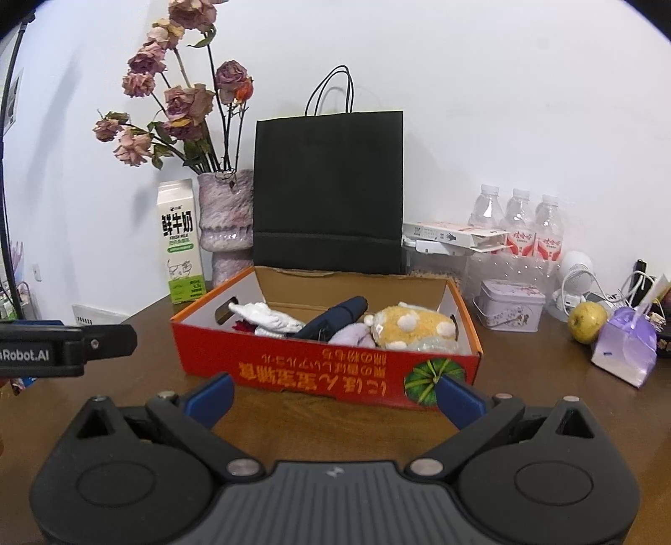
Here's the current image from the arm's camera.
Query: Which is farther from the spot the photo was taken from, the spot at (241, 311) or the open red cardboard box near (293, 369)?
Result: the spot at (241, 311)
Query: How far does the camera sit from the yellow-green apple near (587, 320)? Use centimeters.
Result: around 36.6 centimeters
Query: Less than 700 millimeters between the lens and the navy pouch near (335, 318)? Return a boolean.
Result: true
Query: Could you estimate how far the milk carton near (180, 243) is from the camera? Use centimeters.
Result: around 51.8 centimeters
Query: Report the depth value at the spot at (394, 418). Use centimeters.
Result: around 28.3 centimeters
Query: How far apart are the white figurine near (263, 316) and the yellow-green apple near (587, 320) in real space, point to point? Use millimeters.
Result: around 476 millimeters
